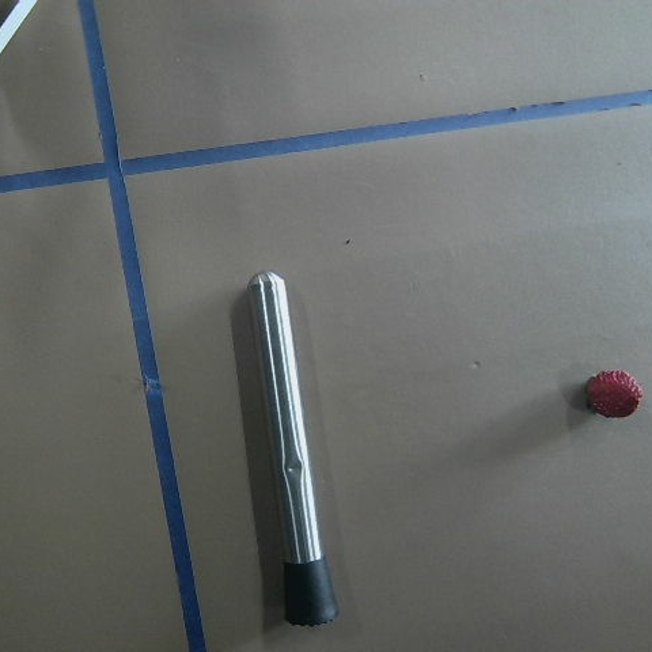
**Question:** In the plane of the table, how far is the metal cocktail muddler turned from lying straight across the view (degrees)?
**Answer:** 83 degrees

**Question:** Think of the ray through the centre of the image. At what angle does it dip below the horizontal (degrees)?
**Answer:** 78 degrees

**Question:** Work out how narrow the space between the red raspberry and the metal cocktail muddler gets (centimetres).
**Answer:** 18.4 centimetres

